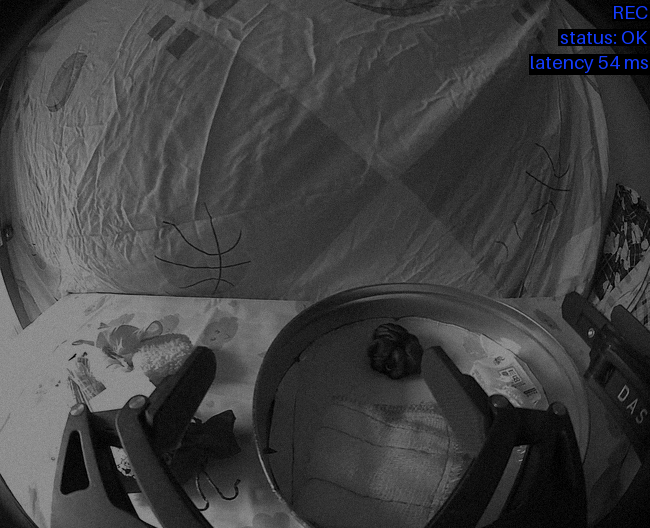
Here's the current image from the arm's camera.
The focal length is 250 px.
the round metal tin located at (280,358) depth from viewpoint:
196 mm
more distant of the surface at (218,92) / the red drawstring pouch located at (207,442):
The surface at (218,92)
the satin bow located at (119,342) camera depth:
197 mm
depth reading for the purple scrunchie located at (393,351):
214 mm
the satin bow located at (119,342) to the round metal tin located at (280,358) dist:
182 mm
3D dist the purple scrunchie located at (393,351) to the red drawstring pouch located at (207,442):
174 mm
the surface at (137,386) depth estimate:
137 mm
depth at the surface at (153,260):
308 mm
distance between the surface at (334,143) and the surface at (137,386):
297 mm
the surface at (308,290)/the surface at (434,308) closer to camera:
The surface at (434,308)
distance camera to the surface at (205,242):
298 mm
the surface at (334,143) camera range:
246 mm
